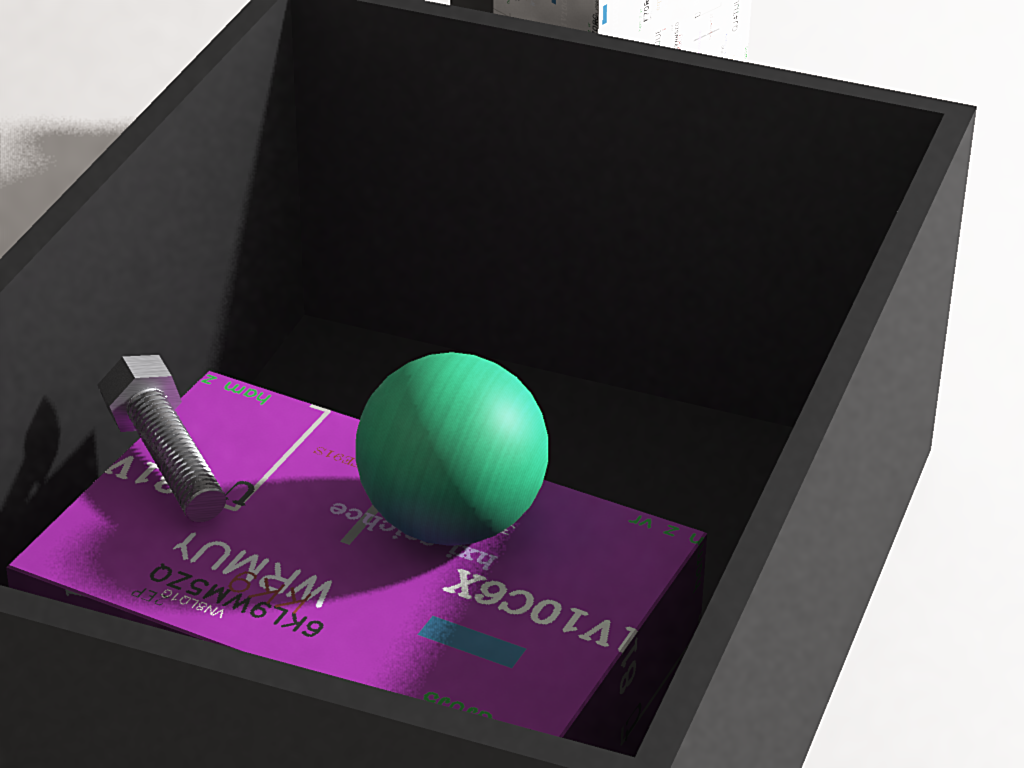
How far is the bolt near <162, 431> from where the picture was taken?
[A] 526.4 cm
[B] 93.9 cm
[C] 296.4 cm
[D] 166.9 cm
B
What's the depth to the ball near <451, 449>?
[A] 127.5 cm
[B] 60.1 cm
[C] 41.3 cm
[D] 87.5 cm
D
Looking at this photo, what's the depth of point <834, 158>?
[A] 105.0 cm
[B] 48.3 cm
A
